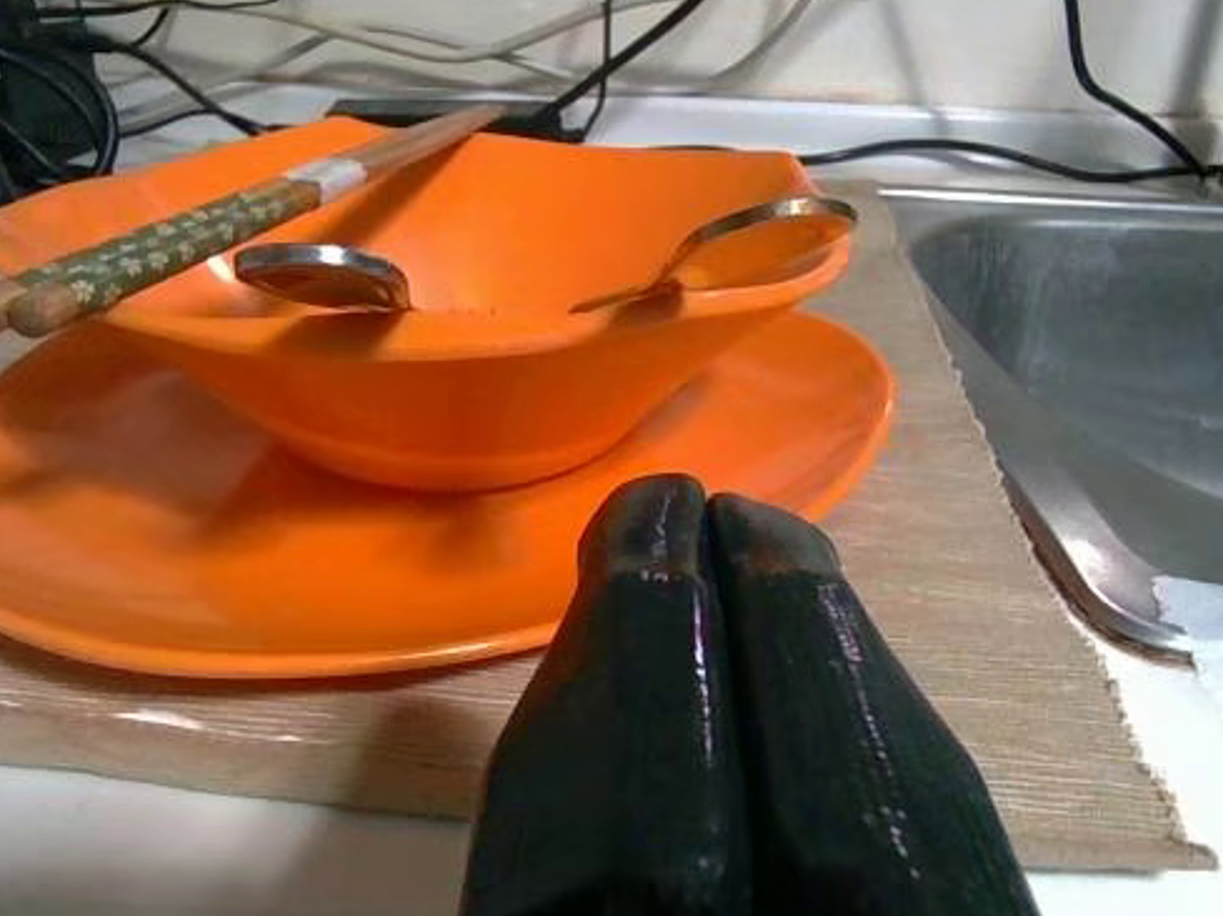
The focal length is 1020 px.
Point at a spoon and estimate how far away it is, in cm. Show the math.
Pixel: (321, 276)
Edge pixels: (318, 307), (322, 242)
Size in pixels = √((322 - 318)² + (307 - 242)²) = 65 px
True size ≈ 1.1 cm
Depth = focal length · true size / size in pixels = 1020 · 1.1 / 65 = 17.3 cm
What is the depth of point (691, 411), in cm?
26.0
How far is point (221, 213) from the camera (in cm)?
19.8
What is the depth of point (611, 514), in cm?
9.6
